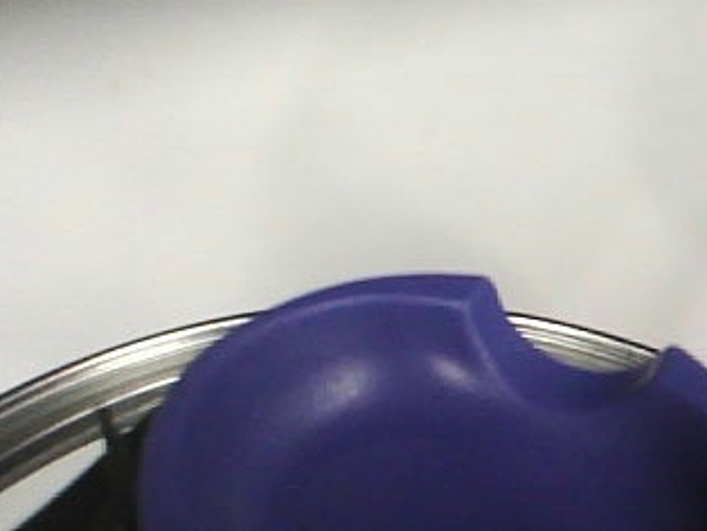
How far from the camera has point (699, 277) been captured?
1.550ft

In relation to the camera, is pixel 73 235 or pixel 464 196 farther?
pixel 464 196

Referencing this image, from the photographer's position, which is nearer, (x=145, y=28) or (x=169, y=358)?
(x=169, y=358)

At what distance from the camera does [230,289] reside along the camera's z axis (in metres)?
0.385

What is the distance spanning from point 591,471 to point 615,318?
1.186ft

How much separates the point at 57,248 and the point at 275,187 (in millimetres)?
70

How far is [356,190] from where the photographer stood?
0.387 metres

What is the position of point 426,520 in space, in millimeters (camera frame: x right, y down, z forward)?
(7, 25, 110)

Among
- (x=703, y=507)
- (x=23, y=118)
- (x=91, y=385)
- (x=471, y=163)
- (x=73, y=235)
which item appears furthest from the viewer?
(x=471, y=163)

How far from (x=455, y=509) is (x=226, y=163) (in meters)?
0.263

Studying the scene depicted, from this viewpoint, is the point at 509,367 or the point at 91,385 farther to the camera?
the point at 91,385

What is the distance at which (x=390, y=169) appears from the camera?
1.274 ft

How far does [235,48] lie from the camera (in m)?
0.345

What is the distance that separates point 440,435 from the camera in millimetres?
119

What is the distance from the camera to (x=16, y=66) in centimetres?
32.3

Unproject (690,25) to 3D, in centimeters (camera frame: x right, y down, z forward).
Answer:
(12.9, -9.2, 41.0)

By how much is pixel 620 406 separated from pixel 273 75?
25.4 cm

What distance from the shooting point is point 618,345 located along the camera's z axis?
195 mm

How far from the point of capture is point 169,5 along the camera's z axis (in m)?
0.332

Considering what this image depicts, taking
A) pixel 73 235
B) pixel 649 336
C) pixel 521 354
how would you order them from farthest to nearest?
pixel 649 336 → pixel 73 235 → pixel 521 354

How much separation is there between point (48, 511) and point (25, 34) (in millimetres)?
251

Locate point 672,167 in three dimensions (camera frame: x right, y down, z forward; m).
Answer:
(0.129, -0.039, 0.439)

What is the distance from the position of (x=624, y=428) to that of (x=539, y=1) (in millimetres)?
288
